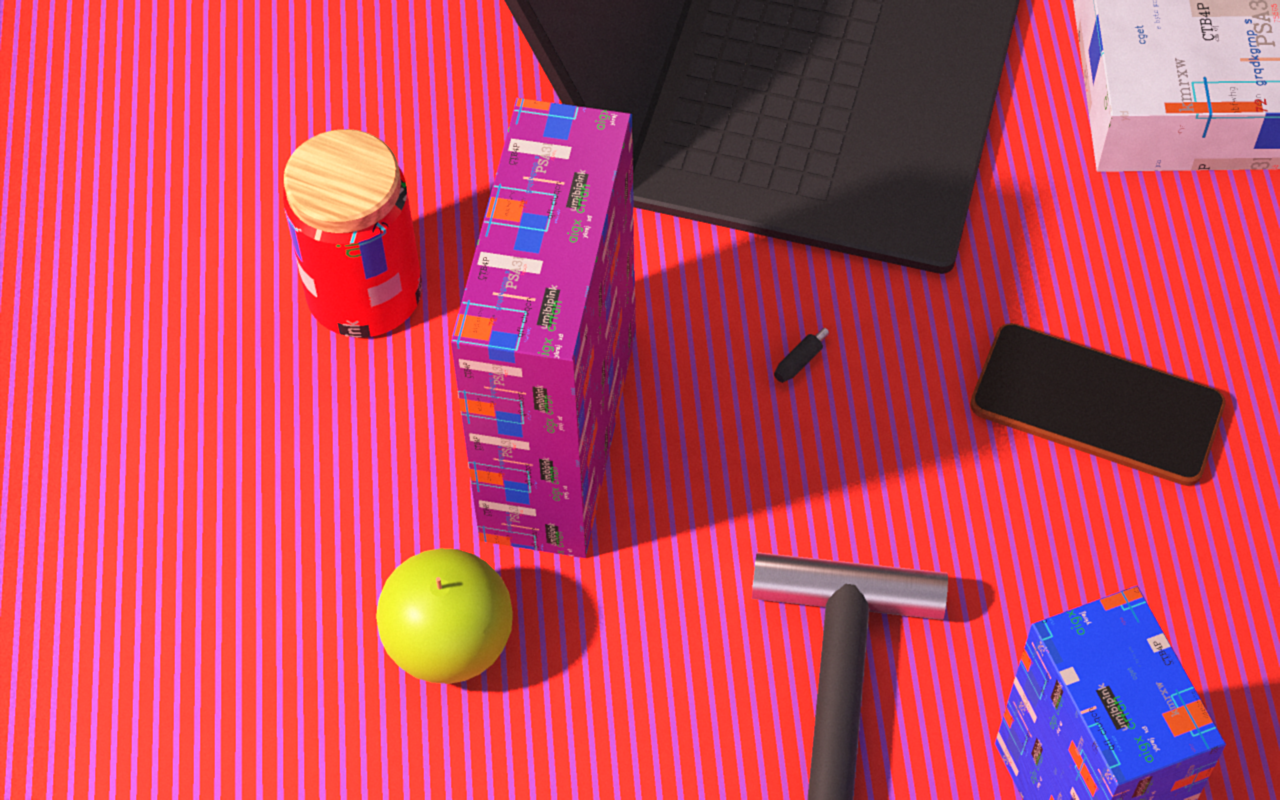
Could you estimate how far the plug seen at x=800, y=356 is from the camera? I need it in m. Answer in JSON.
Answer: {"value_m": 1.42}
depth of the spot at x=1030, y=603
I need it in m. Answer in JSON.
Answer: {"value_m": 1.35}
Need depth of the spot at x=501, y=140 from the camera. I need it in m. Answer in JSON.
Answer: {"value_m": 1.53}
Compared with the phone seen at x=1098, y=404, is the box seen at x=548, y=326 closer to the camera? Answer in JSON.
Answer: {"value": true}
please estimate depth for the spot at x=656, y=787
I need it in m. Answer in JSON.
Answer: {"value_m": 1.29}
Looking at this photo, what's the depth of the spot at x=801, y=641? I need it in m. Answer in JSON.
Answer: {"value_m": 1.34}
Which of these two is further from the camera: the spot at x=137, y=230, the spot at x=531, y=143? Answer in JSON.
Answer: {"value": "spot at x=137, y=230"}
